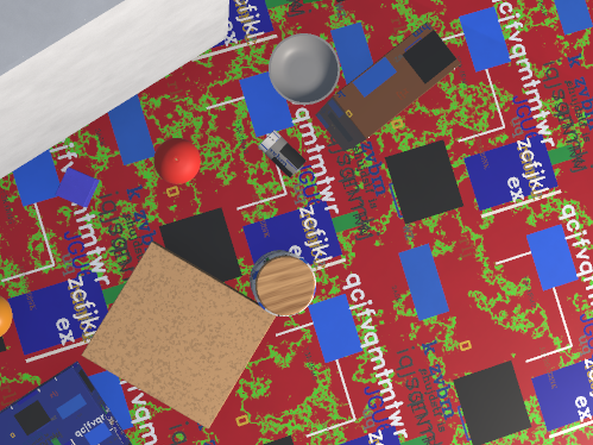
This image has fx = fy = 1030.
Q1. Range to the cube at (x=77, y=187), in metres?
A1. 1.37

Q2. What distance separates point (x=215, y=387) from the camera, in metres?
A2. 1.37

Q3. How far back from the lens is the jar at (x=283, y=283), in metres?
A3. 1.29

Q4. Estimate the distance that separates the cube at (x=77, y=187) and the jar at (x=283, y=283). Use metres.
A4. 0.31

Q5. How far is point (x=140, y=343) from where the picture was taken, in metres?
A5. 1.36

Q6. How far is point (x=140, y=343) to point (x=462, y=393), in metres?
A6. 0.45

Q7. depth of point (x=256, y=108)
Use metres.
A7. 1.43

